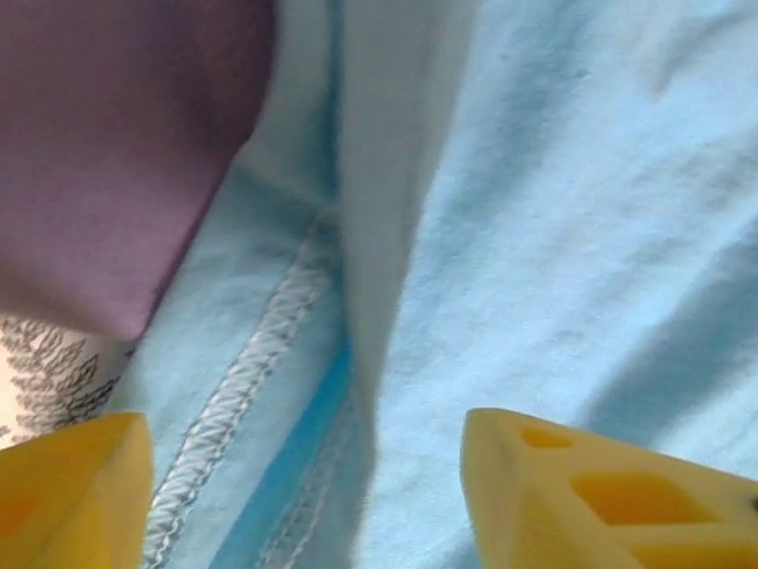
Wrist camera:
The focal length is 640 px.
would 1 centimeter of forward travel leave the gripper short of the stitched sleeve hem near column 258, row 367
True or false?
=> true
